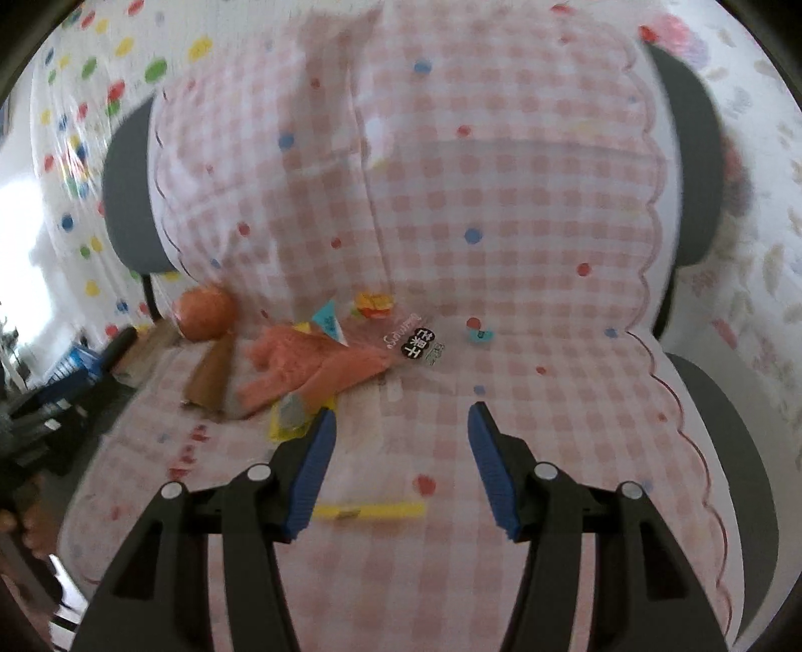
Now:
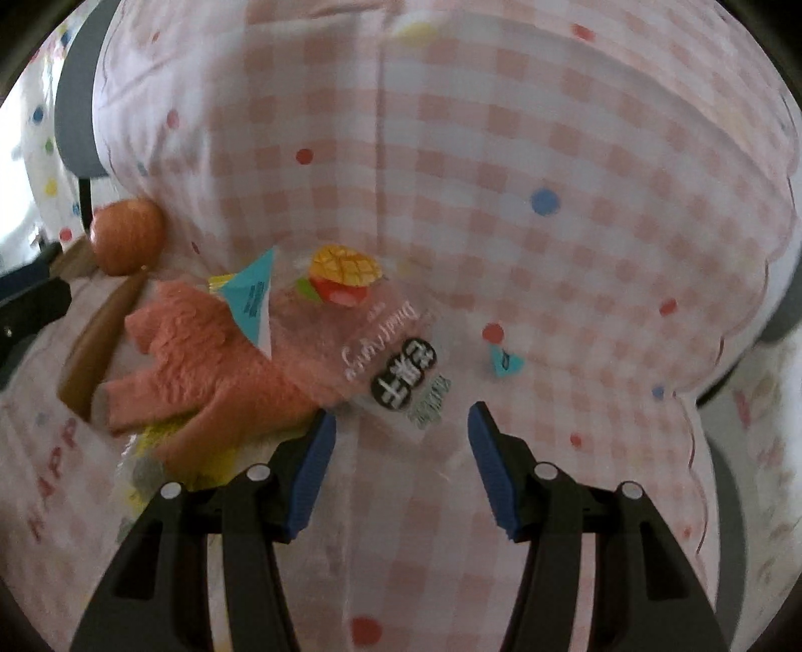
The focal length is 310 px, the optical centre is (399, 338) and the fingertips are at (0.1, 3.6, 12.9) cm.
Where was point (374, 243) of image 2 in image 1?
[387, 285]
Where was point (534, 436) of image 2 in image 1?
[510, 374]
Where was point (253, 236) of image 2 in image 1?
[313, 295]
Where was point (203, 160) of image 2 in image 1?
[272, 253]
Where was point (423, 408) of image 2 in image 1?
[431, 357]
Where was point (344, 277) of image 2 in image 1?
[376, 306]
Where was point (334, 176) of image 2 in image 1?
[356, 252]
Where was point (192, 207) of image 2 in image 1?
[262, 285]
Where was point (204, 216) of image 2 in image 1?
[274, 289]
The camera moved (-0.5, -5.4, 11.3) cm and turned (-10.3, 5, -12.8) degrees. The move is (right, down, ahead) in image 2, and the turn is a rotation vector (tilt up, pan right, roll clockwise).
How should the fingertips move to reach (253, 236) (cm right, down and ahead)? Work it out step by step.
Match in image 1: (313, 295)
Lens distortion: too large to triangulate
Depth ≈ 17.7 cm
Right of the camera ≈ -9.4 cm
Down from the camera ≈ -6.6 cm
From the fingertips = (right, down, depth) - fingertips = (-9.4, -6.6, 17.7) - (0.1, 3.6, 12.9) = (-9.5, -10.2, 4.8) cm
Would the fingertips close on that exact spot? no
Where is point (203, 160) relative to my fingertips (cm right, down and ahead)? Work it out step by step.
Match in image 1: (272, 253)
Lens distortion: too large to triangulate
Depth ≈ 13.5 cm
Right of the camera ≈ -11.8 cm
Down from the camera ≈ -10.7 cm
From the fingertips = (right, down, depth) - fingertips = (-11.8, -10.7, 13.5) - (0.1, 3.6, 12.9) = (-11.9, -14.3, 0.6) cm
Would the fingertips close on that exact spot? no
